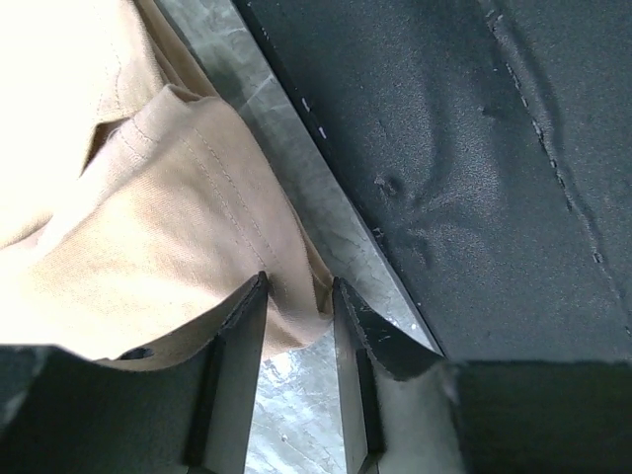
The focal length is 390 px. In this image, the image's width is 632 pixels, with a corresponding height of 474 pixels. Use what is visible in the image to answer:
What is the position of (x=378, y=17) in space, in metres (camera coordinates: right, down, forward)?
(0.020, -0.070, 0.120)

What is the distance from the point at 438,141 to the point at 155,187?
0.319 ft

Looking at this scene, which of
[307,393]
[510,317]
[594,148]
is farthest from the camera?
[307,393]

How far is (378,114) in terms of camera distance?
0.424 feet

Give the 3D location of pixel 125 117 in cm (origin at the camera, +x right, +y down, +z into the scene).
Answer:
(-6.0, -3.9, 12.2)

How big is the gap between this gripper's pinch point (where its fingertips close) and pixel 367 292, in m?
0.027

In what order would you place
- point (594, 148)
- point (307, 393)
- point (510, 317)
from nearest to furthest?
point (594, 148) < point (510, 317) < point (307, 393)

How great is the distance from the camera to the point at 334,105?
13.1cm

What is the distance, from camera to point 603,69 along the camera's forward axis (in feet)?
0.374

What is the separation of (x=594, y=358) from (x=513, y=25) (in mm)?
120

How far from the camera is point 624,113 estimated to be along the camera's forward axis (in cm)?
11.6

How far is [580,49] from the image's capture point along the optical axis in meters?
0.113

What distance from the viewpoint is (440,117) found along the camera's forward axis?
0.126 metres

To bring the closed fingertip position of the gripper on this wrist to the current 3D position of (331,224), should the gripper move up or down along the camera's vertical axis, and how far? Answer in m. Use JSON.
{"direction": "up", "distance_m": 0.023}

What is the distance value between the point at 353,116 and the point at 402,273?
60mm

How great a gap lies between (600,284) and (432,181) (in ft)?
0.228

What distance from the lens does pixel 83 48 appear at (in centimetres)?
12.9

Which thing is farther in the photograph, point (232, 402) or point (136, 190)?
point (136, 190)

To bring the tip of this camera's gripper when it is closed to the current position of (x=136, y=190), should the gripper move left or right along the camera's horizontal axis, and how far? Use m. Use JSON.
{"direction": "left", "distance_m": 0.055}

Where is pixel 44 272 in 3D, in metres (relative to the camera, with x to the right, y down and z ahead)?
(-0.111, 0.013, 0.157)

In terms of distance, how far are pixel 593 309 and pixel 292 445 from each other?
0.138 m

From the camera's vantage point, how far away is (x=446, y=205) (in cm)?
13.5

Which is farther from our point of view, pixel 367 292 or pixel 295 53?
pixel 367 292

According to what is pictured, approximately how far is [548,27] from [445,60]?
3.0 centimetres

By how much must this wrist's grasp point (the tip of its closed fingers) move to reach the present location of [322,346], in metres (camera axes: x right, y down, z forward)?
(0.009, 0.027, 0.012)

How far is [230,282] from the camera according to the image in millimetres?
146

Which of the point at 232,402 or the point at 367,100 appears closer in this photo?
the point at 232,402
